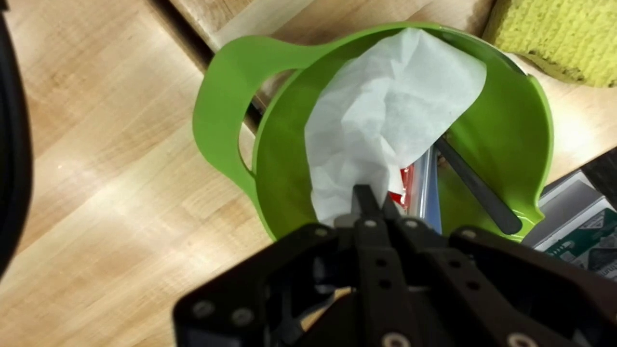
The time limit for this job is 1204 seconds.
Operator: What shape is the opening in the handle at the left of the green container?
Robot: The opening is a rounded, curved loop.
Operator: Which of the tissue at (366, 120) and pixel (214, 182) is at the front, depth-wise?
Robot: the tissue at (366, 120)
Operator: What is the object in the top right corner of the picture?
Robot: A yellow sponge-like object
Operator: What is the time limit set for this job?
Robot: 1204 seconds
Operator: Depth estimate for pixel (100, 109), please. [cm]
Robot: 29.5cm
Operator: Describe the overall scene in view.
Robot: A green container with a handle sits on a light wood surface, holding a crumpled white tissue and a few other items, including one with a dark handle. A black gripper reaches in from the bottom of the view. A yellow sponge-like object is near the top right corner.
